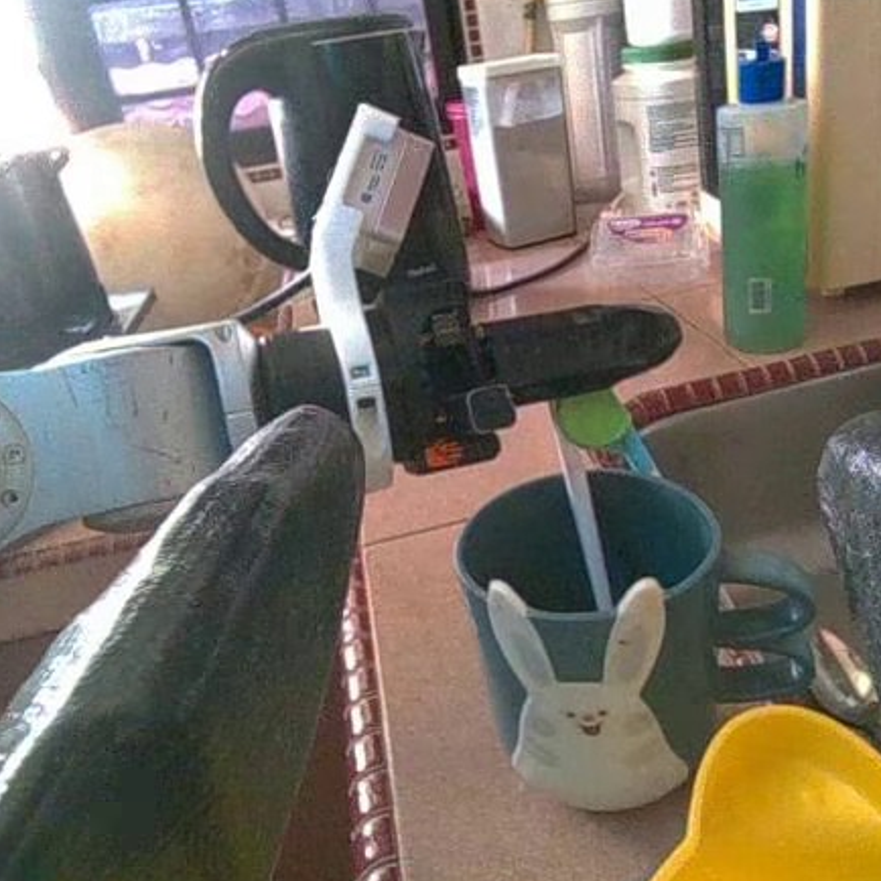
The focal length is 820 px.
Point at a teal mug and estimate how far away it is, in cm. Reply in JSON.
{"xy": [605, 697], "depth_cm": 23.7}
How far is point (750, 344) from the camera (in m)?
0.590
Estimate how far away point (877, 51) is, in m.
0.563
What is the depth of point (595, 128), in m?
1.056
